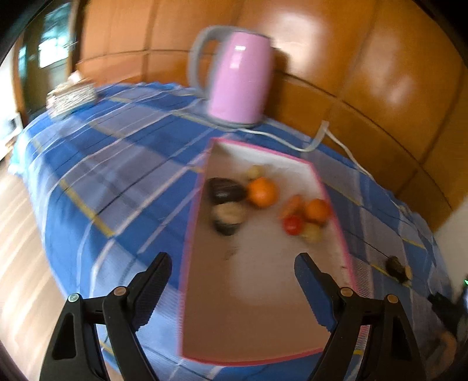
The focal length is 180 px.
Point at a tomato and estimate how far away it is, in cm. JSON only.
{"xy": [293, 224], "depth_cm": 21.5}
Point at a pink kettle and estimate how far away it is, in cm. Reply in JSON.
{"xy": [241, 70], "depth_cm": 30.6}
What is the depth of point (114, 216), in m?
0.18
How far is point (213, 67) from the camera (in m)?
0.32
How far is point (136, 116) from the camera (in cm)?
37.0
